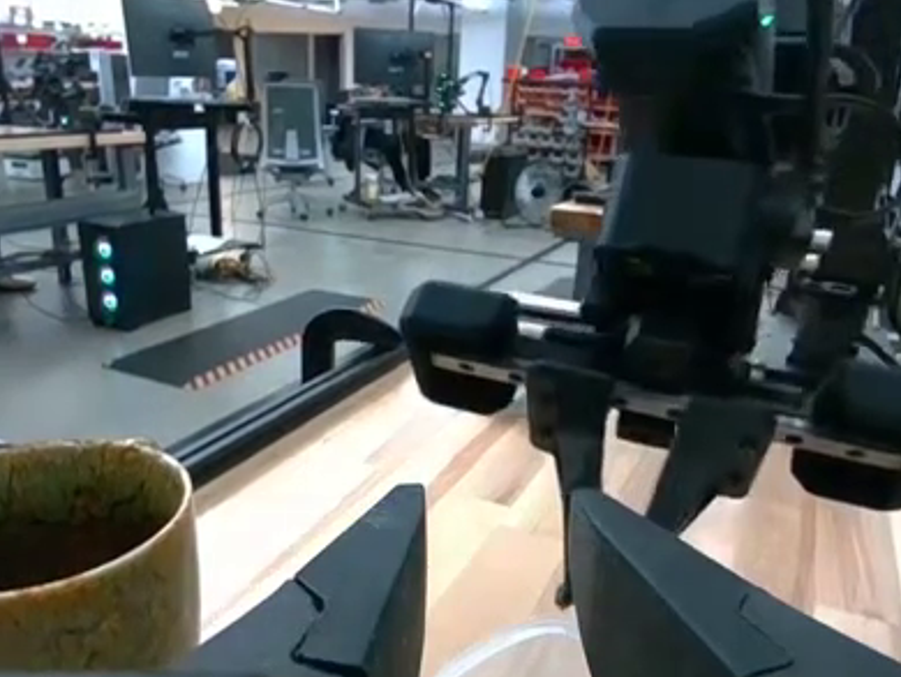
the move, not forward, that aims the claw at the mug at 26,553 (m)? Reply in plain English. Answer: To center the mug at 26,553 on the tool axis, the gripper moves 0.164 meters to the left and 0.093 meters down.
Forward distance along the tool axis, fingertips to the mug at 26,553 (m)? Reply in plain English. Answer: Measured along the approach axis, the fingertips are short of the mug at 26,553 by 0.143 meters.
